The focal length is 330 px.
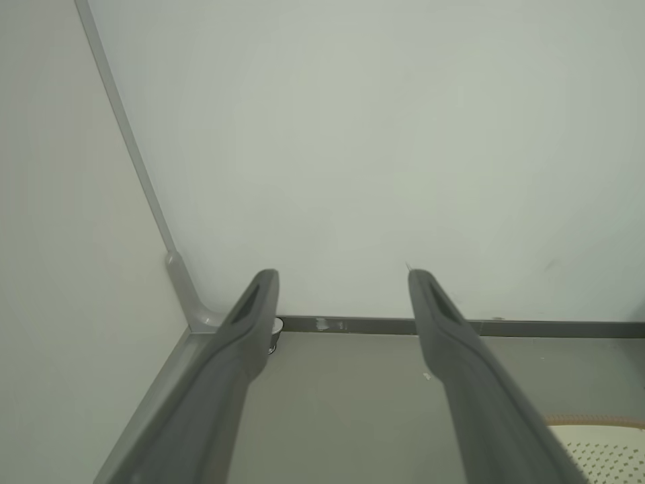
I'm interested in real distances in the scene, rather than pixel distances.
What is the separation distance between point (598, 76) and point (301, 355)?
70.4cm

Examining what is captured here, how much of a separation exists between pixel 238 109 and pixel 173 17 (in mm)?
145

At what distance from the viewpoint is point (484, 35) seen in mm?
405

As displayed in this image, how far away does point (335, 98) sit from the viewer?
0.483m

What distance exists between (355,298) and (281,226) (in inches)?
8.72

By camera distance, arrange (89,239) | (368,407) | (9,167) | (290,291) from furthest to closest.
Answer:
1. (290,291)
2. (368,407)
3. (89,239)
4. (9,167)

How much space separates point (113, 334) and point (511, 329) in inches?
29.13

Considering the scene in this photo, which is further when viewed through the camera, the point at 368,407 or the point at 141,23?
the point at 368,407

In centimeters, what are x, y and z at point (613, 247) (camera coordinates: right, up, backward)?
(52.1, -1.1, -53.3)

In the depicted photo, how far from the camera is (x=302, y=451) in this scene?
0.544 m

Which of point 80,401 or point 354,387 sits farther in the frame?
point 354,387

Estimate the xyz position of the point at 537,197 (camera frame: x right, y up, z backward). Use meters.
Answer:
(0.358, 0.073, -0.510)

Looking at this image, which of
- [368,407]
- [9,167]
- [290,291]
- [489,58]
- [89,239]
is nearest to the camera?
[9,167]

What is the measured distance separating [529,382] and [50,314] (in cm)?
76.6

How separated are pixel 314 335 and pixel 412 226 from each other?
343 mm

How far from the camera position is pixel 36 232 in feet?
1.329

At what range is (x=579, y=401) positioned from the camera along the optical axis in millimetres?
543

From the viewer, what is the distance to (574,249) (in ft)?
1.805

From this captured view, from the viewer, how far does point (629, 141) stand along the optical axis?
0.437m

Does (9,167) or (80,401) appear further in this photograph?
(80,401)

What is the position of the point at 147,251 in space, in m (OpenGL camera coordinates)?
(-0.304, -0.017, -0.594)

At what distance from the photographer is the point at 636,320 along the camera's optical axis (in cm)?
61.1

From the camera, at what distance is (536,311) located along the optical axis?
0.640m
